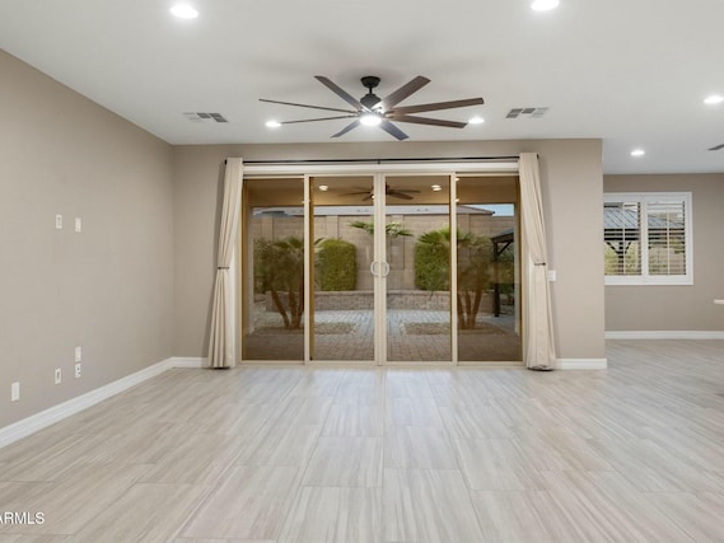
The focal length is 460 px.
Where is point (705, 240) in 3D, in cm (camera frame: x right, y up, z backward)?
(574, 51, -768)

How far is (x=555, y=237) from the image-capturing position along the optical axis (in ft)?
18.1

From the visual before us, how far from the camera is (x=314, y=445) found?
10.1 ft

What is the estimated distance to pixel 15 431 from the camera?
3253 millimetres

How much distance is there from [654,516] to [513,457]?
829 millimetres

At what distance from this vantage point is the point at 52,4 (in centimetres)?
270

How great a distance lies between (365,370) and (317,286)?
121cm

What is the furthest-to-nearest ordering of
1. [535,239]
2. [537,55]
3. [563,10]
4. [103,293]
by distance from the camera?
[535,239], [103,293], [537,55], [563,10]

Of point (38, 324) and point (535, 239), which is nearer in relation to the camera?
point (38, 324)

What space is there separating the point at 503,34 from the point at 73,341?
163 inches

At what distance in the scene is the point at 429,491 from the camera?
2.45 m

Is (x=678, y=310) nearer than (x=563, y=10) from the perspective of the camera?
No

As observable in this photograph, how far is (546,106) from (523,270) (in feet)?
6.52

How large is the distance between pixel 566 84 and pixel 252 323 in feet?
14.1

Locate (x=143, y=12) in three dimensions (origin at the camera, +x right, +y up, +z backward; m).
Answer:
(-1.34, 1.59, -2.80)

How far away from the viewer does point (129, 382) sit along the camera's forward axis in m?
4.70

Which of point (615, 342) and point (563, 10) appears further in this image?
point (615, 342)

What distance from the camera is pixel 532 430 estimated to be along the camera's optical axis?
11.1 feet

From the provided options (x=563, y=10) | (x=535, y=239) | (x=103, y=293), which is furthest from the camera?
(x=535, y=239)

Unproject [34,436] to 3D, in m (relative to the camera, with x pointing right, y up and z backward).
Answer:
(-2.38, -1.20, -3.32)

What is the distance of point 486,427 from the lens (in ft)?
11.3

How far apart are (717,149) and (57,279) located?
25.5ft

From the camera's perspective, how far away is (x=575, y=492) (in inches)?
95.5
